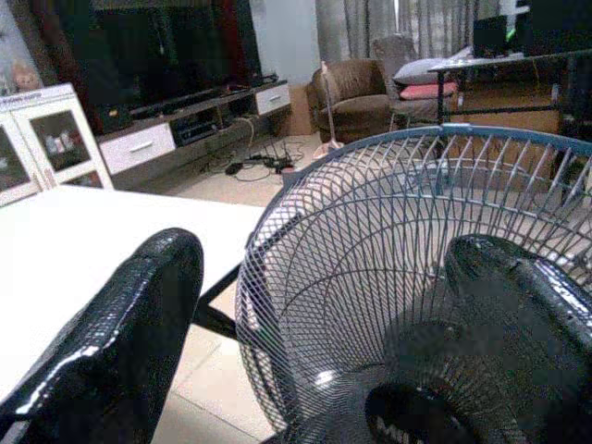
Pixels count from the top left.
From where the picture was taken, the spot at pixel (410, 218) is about 0.28 metres away.
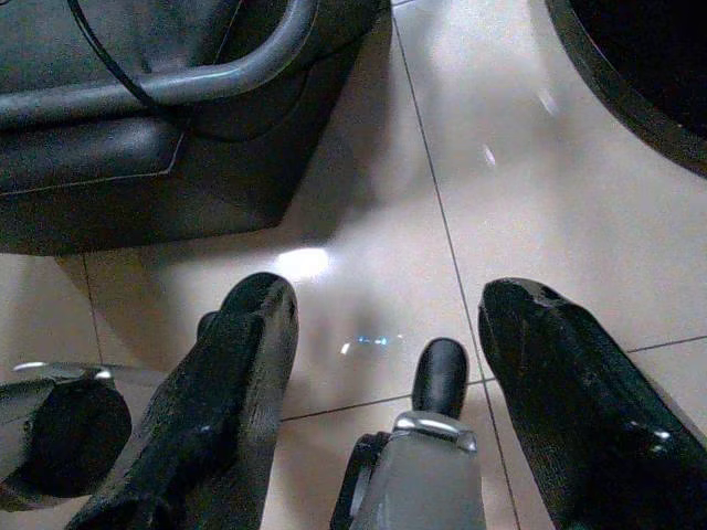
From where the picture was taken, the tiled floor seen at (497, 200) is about 0.62 metres away.
